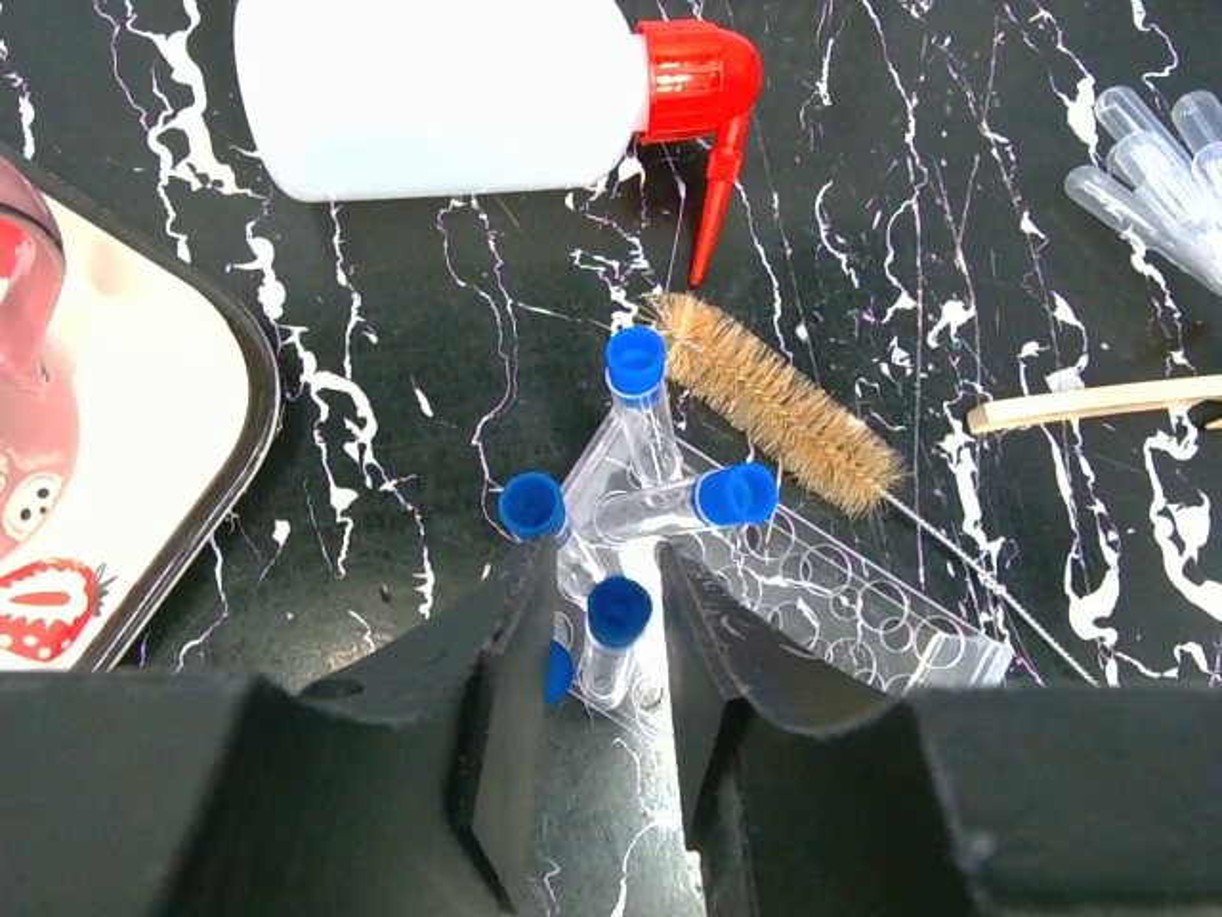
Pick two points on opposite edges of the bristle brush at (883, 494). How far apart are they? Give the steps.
Physical size ≈ 16.2 cm
Opposite edges: (647, 303), (1027, 611)
Apparent size = √((1027 - 647)² + (611 - 303)²) = 489 px
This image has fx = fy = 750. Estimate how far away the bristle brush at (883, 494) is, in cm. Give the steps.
Distance = focal length × physical size / apparent size = 750 × 16.2 / 489 = 24.8 cm
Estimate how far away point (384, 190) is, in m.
0.225
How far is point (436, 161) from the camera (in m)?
0.218
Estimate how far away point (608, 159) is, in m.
0.229
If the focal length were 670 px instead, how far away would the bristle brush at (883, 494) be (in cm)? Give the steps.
Distance = focal length × physical size / apparent size = 670 × 16.2 / 489 = 22.2 cm
